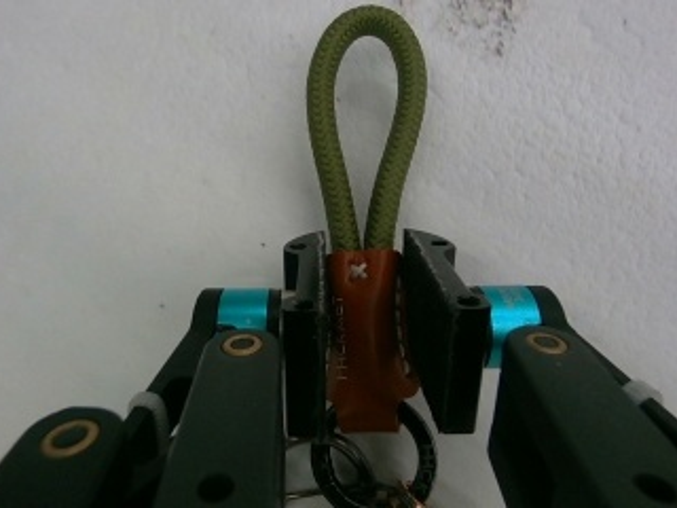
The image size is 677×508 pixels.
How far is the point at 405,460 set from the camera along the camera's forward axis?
9.6 cm

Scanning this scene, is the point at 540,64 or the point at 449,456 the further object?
the point at 540,64

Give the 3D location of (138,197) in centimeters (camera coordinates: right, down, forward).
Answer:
(-5.8, -1.6, 13.1)

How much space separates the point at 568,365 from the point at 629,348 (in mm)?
59

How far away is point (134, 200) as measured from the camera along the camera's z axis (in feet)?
0.429

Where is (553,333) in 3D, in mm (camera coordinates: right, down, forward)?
(33, 12, 72)

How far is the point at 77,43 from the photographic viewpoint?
0.474 ft

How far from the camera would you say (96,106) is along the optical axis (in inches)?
5.45

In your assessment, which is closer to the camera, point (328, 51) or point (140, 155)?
point (328, 51)

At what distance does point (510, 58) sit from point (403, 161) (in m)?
0.060

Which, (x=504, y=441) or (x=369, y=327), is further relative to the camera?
(x=369, y=327)

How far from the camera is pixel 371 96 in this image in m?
0.132

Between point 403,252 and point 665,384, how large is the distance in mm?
70

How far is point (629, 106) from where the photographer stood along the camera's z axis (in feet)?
0.411

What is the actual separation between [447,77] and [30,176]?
127mm

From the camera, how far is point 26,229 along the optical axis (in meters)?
0.131

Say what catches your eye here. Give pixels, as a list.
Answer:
- strap (367, 212)

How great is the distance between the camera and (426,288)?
0.280 feet
